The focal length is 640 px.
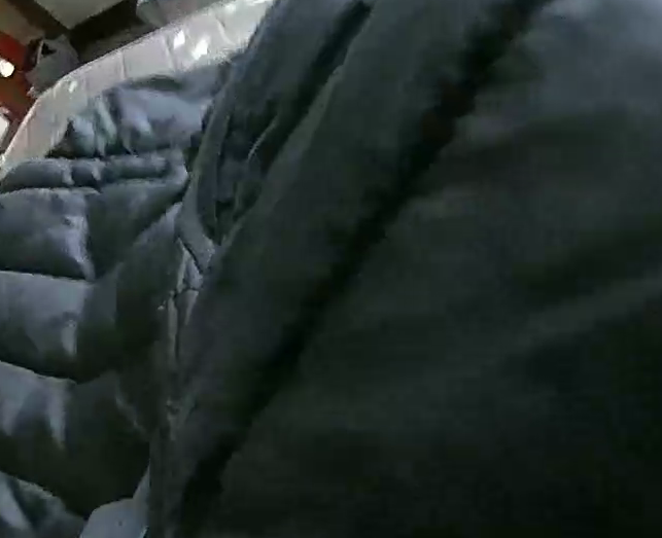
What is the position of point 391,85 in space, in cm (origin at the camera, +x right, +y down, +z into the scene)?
(0.7, -1.9, 6.5)

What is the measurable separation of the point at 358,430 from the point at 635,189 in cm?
3.6

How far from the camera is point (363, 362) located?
6.5 cm

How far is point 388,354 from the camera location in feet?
0.208

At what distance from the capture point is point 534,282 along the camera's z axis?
0.057 m

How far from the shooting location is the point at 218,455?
7.3 cm

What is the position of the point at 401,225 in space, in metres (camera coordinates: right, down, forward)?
(0.007, -0.004, 0.066)

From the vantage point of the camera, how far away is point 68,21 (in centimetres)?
242.9

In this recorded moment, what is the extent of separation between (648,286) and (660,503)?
0.067 feet

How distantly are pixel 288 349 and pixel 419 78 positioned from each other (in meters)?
0.033

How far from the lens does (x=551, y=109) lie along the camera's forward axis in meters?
0.058

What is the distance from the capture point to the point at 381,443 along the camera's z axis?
0.199 ft

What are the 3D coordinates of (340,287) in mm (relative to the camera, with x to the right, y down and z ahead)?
(1, 2, 69)

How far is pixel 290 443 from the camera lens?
0.067 meters

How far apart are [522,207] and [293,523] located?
40 mm

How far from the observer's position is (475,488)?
57 millimetres

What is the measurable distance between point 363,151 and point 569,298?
27 mm

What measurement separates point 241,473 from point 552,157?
48 millimetres
